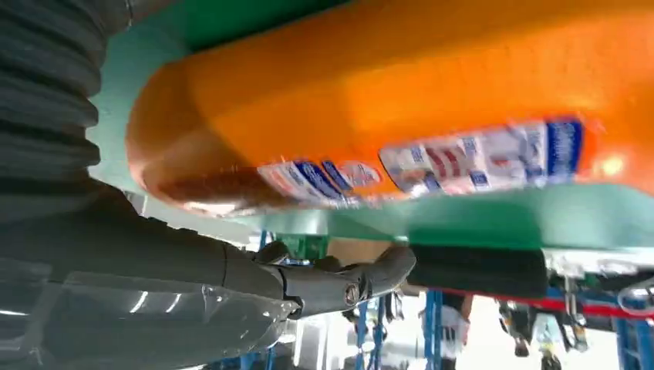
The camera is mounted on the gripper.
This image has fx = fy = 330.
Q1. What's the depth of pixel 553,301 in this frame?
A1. It's roughly 1.94 metres from the lens.

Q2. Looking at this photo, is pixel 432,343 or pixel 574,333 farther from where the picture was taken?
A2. I think pixel 574,333.

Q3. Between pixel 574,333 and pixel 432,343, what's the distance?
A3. About 1.74 metres, straight-line.

